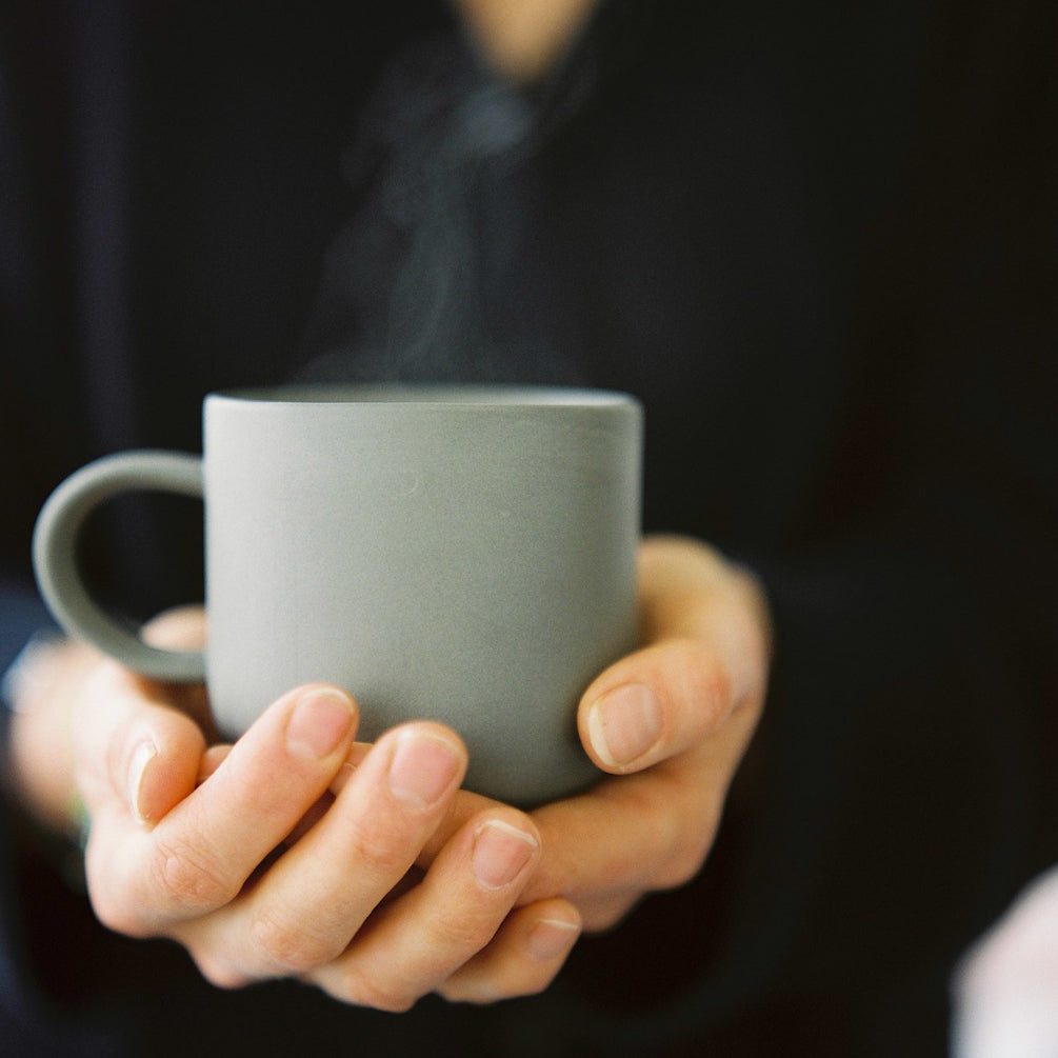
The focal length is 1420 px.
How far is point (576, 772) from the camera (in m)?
0.301
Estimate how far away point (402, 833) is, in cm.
27.1
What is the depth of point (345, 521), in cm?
27.5
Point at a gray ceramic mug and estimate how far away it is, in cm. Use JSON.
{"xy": [398, 560], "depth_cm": 27.4}
